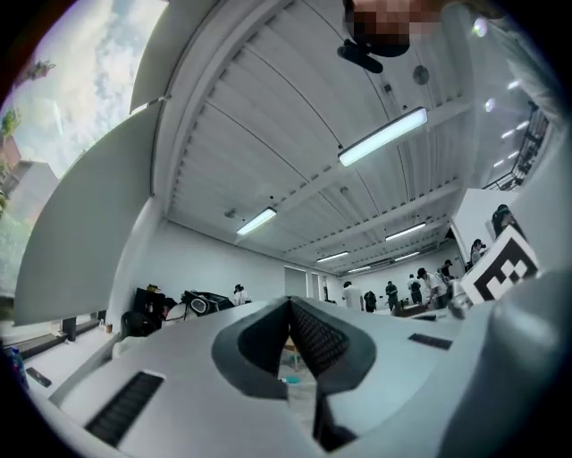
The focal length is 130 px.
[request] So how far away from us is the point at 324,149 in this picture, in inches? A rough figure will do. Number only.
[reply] 65
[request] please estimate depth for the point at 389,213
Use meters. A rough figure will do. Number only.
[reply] 2.71
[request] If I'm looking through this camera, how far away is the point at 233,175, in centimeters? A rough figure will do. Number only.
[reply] 201
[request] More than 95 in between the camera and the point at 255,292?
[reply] yep
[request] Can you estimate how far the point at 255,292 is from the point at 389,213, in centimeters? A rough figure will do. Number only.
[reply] 416
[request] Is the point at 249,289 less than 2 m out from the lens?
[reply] nope
